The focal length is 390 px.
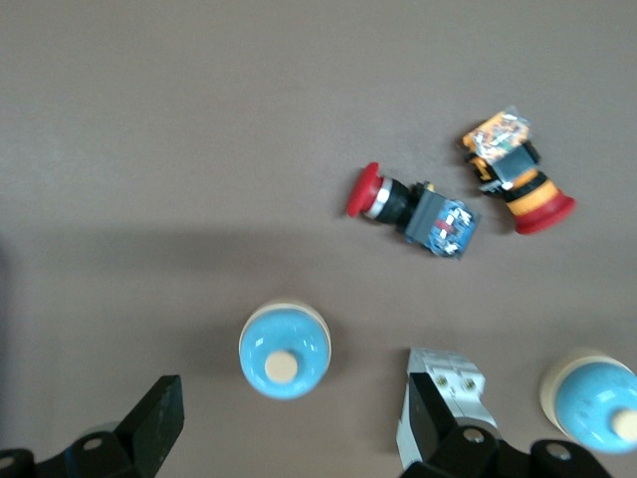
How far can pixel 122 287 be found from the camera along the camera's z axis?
273mm

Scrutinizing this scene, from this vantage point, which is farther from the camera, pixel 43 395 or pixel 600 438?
pixel 43 395

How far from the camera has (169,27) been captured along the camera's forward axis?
256 mm

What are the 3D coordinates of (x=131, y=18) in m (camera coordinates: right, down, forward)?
(-0.127, -0.149, 0.256)

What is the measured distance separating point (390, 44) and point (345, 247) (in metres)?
0.14

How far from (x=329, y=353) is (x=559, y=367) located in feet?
0.55

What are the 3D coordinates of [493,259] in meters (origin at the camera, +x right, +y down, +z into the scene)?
(0.122, 0.013, 0.271)

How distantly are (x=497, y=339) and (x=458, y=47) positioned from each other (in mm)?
205

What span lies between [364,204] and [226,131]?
108 millimetres

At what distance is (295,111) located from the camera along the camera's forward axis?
261mm

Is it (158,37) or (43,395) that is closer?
(158,37)

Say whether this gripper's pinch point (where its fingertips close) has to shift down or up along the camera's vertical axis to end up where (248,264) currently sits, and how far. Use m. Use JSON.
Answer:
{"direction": "up", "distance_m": 0.043}

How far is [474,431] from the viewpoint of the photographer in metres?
0.10

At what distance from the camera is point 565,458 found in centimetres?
9.2

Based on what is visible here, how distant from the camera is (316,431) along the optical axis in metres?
0.28

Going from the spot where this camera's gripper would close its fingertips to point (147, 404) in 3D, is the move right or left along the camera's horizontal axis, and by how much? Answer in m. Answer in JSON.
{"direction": "left", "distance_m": 0.045}

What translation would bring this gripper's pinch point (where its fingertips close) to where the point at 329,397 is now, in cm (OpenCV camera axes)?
(1.8, 5.5, 11.7)

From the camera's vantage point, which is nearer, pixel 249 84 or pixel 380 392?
pixel 249 84

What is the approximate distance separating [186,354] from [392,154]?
8.01 inches

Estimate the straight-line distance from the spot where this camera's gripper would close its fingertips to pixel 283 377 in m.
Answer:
0.07

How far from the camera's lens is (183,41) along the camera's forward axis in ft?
0.84

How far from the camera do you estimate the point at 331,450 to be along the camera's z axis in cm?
28.4

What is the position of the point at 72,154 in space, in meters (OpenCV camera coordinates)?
(-0.172, -0.059, 0.264)

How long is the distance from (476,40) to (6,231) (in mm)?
351

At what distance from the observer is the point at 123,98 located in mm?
261
